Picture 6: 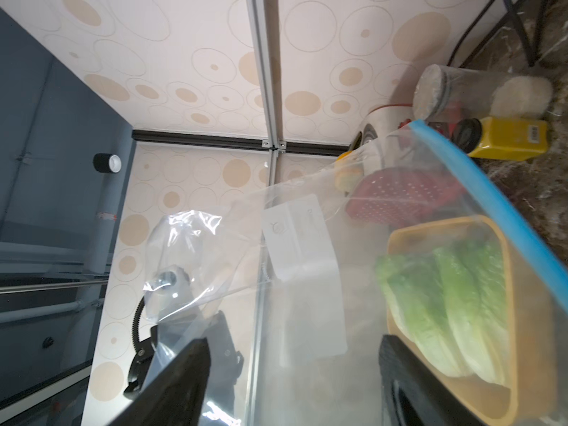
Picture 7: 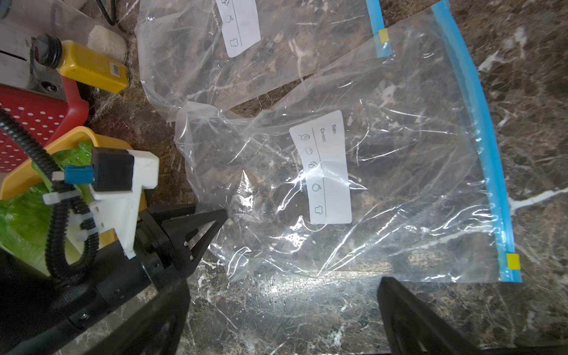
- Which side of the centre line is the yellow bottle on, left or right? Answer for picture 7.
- left
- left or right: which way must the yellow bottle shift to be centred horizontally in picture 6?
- left
